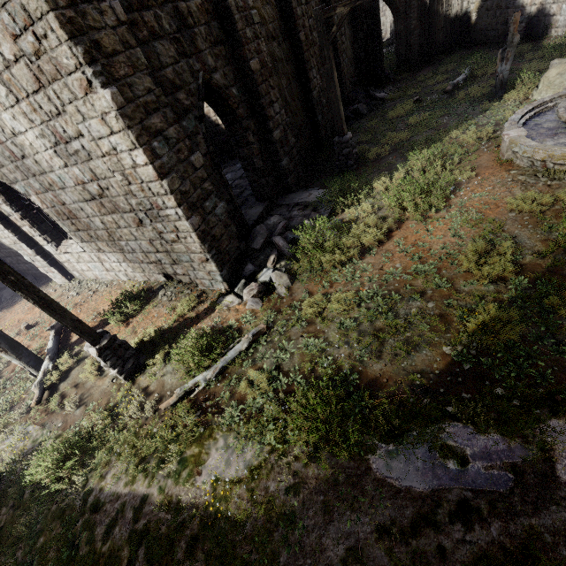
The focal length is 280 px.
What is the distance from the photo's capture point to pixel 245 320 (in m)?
6.86

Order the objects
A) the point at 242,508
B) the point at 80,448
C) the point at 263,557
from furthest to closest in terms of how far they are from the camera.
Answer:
the point at 80,448, the point at 242,508, the point at 263,557

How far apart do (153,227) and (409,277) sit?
657 centimetres

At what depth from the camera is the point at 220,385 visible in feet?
19.1

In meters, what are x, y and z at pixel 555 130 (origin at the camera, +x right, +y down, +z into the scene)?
(6.92, -3.87, 7.18)

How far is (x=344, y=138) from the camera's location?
1023 cm

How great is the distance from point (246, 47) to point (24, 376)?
38.9ft

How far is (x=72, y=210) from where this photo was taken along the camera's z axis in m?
8.70

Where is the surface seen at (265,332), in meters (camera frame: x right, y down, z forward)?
(-0.39, 1.13, 6.43)

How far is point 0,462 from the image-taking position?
21.8 ft

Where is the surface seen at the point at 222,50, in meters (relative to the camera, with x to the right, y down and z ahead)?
(-1.66, -6.36, 7.75)

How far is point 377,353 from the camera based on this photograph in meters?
5.13

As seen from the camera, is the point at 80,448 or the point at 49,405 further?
the point at 49,405

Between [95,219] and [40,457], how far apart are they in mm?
6198

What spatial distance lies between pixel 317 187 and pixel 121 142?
7.09m

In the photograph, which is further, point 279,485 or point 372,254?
point 372,254

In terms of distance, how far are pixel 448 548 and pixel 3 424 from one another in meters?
10.3

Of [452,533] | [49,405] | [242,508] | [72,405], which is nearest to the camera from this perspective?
[452,533]

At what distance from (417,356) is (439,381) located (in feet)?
1.65

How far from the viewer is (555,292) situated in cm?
468

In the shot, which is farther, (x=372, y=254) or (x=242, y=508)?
(x=372, y=254)

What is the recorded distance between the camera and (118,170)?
6.09m

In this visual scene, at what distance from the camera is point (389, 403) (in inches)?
176
